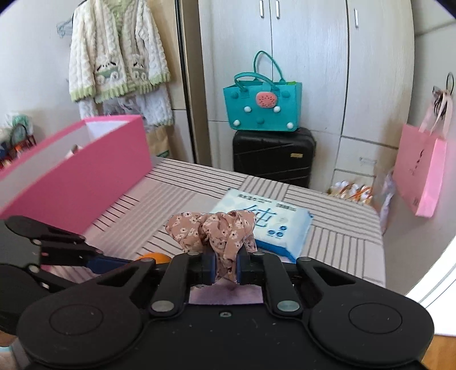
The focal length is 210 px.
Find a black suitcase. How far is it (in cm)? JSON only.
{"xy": [274, 154], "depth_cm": 84.9}
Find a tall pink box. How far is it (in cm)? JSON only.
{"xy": [85, 165], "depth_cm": 24.4}
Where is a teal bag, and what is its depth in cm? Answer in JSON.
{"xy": [261, 105], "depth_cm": 76.9}
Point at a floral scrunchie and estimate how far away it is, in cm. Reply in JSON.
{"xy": [212, 230], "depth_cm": 12.6}
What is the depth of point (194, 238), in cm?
13.5
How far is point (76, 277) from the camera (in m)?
0.20
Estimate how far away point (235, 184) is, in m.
0.34
